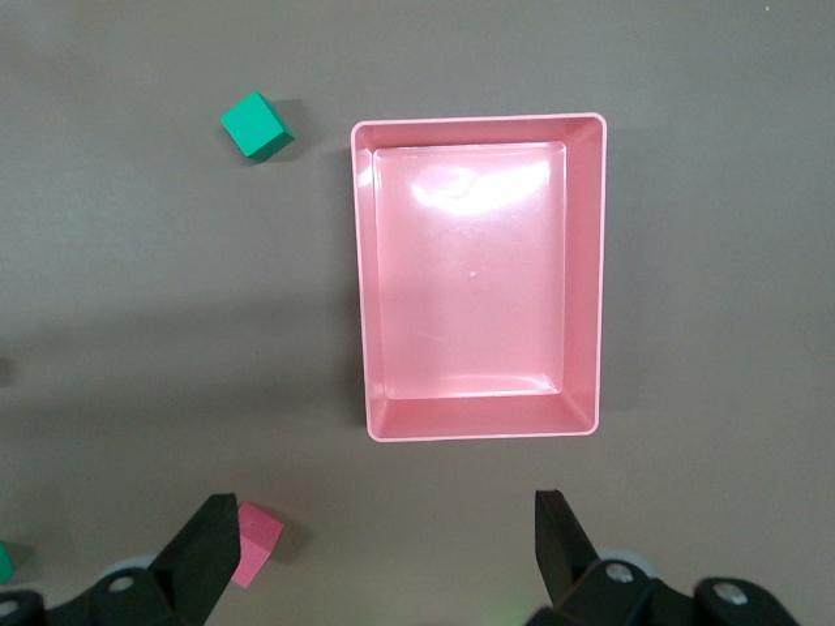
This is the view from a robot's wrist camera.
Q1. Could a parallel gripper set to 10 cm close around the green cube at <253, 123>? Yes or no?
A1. yes

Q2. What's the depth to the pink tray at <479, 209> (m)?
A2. That's 0.58 m.

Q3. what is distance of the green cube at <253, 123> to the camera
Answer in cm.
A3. The green cube at <253, 123> sits about 52 cm away.

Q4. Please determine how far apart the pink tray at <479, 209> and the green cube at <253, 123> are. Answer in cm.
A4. Around 26 cm.

